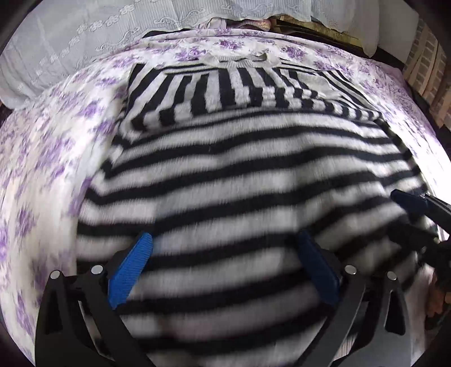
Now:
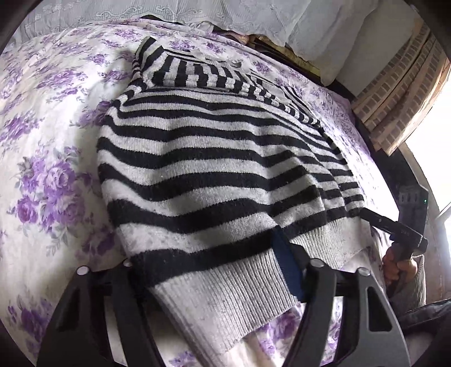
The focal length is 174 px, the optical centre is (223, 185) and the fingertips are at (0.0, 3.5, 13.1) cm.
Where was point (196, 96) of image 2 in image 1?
[192, 140]
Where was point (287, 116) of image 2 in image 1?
[339, 123]
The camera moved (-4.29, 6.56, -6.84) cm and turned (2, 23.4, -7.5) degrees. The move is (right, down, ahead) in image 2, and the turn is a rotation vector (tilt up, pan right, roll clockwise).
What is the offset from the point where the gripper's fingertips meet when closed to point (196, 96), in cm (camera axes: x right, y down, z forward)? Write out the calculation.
In image 1: (192, 140)
Lens distortion: noticeable, but triangulation still works here
Without the rotation = (192, 140) rotated by (-2, -23.4, 7.5) degrees = (116, 130)
Disparity in x = 116 - 196 = -80 px
Pixels from centre = 116 - 223 = -107 px
Depth = (focal length * move right - pixels from centre * move ahead) / disparity = (174 * (-4.29) - (-107) * (-6.84)) / (-80) = (-746.46 - 731.88) / (-80) = -1478.34 / (-80) = 18.5 cm
Right of the camera ~ -3.1 cm
Down from the camera ~ -10.5 cm
Offset = (right, down, depth) - fingertips = (-3.1, -10.5, 18.5) - (0.0, 3.5, 13.1) = (-3.1, -14.0, 5.4) cm
Between the fingers? no
